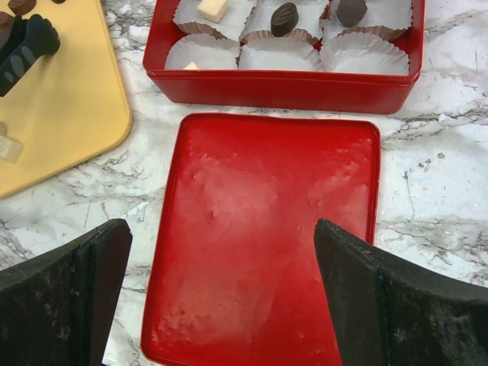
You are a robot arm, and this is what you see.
- Quick check: fingertips to the red lid located at (264, 252), along the approach axis, how far?
(A) 36 mm
(B) 71 mm
(C) 51 mm
- (B) 71 mm
- How far laterally do the gripper fingers have to travel to be aligned with the red lid located at (264, 252)?
(A) 36 mm left
(B) 36 mm right
- (B) 36 mm right
